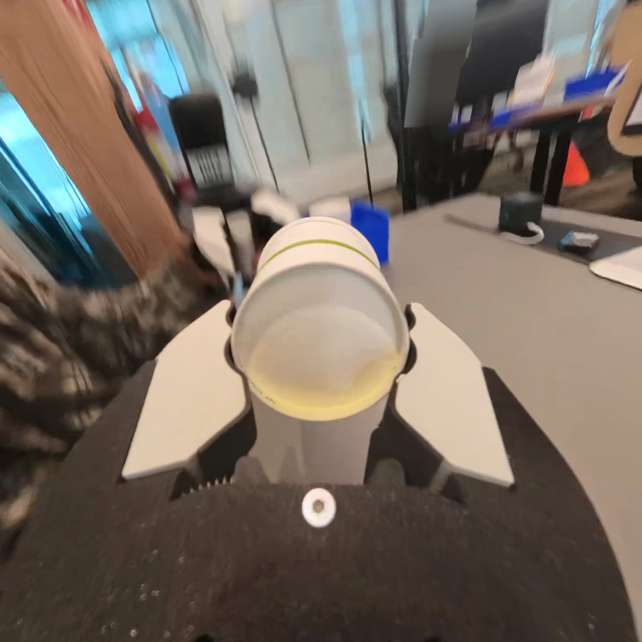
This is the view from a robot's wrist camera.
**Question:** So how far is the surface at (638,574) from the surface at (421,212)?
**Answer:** ~81 cm

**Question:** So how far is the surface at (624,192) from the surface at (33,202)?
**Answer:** ~620 cm

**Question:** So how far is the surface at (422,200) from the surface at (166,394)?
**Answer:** ~337 cm

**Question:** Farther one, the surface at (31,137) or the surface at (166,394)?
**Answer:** the surface at (31,137)

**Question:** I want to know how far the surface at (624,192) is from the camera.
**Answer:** ~233 cm

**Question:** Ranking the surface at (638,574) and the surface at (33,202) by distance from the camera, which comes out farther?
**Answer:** the surface at (33,202)

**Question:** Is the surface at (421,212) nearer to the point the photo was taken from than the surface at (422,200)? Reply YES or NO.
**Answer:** YES

